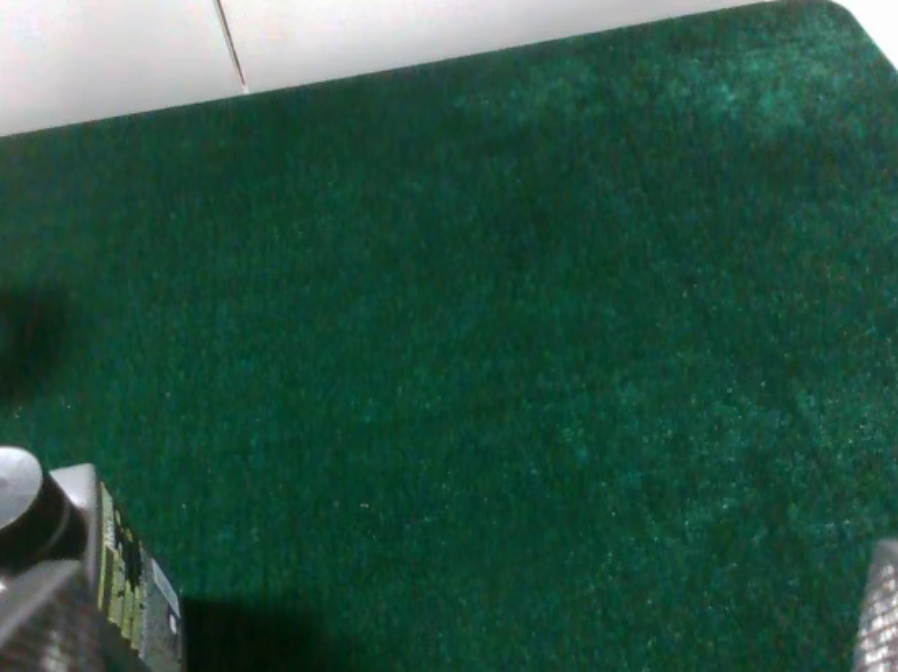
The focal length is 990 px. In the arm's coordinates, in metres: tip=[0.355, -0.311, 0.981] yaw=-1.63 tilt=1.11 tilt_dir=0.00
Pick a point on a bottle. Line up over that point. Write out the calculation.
Bottle: at (114, 605)
Where the gripper would land: below the image
Gap right in the image ≈ -0.133 m
Gap up in the image ≈ 0.104 m
Image right, in the arm's axes = (cos(yaw), sin(yaw)) = (cos(-1.63), sin(-1.63)) = (-0.059, -0.998)
Image up, in the arm's axes = (-sin(yaw), cos(yaw)) = (0.998, -0.059)
Move = gap right · image right + gap up · image up = -0.133 · (-0.059, -0.998) + 0.104 · (0.998, -0.059) = (0.112, 0.127) m
Goal = tip + move = (0.355, -0.311) + (0.112, 0.127) = (0.467, -0.184) m
Length of the move = √(0.112² + 0.127²) = 0.169 m
Lined up already (within 0.02 m)? 0.169 ≥ 0.02, so no
